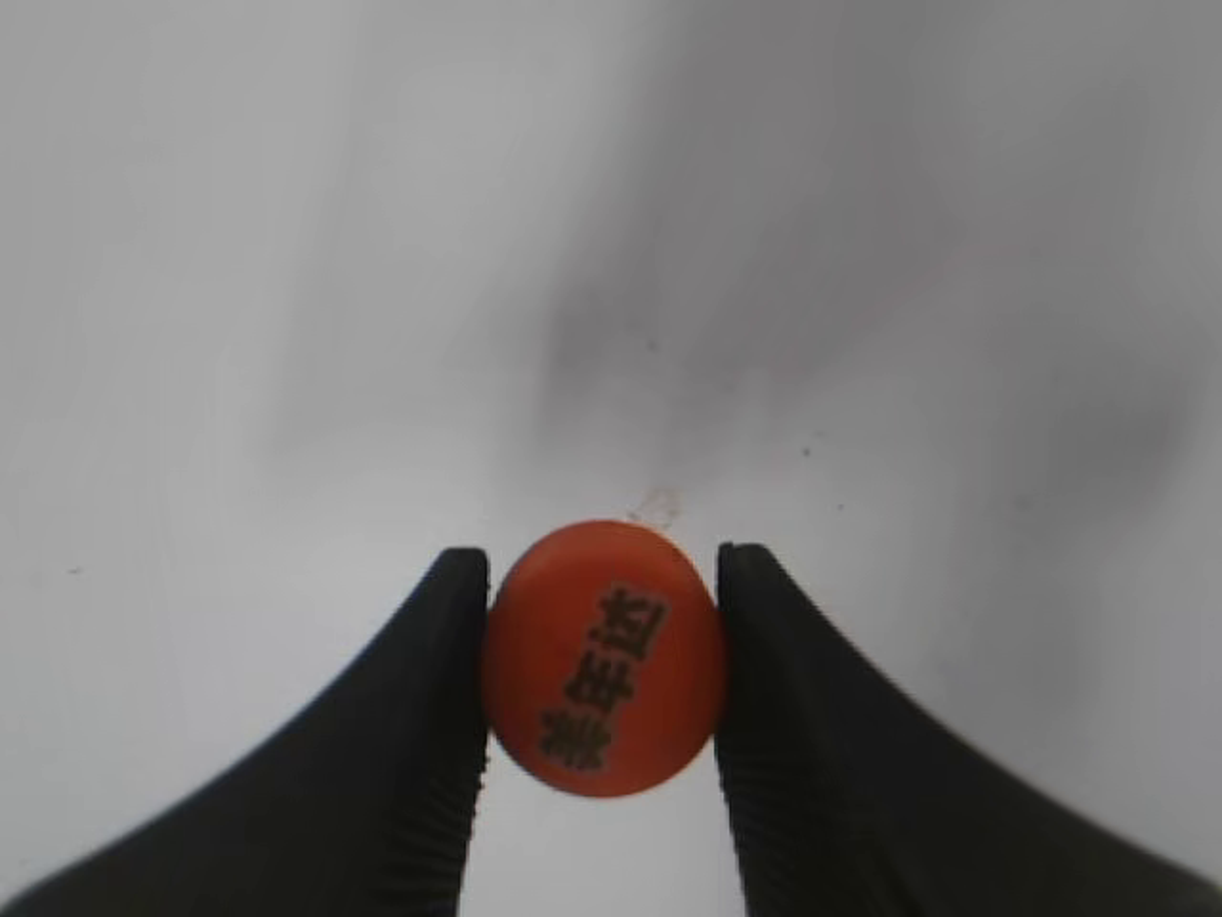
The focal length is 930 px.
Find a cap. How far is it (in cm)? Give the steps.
Location: (602, 658)
Endpoints: (604, 520), (604, 797)
Apparent size = 797 - 520 = 277 px
True size ≈ 3.0 cm
Distance from the camera = focal length * true size / apparent size = 930 * 3.0 / 277 = 10.1 cm
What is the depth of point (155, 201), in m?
0.15
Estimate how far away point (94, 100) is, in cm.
14.6
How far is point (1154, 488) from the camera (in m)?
0.15
